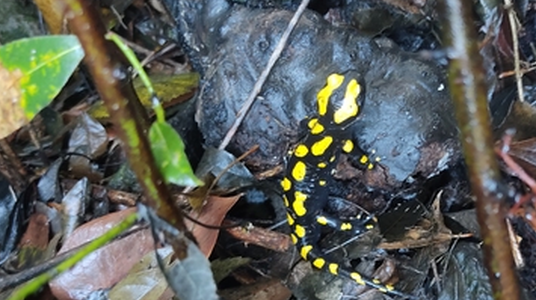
is the fire salamander at (319, 169) more distant from the lens than the spot at (465, 263)
(yes/no)
Yes.
is the spot at (252, 288) more distant from the lens than the spot at (163, 55)
(yes/no)
No.
What depth would a depth sensor at the camera report for the thin twig at (275, 53)? Answer in inches.
22.1
please estimate depth for the wet rock at (296, 85)
Answer in inches.
22.6
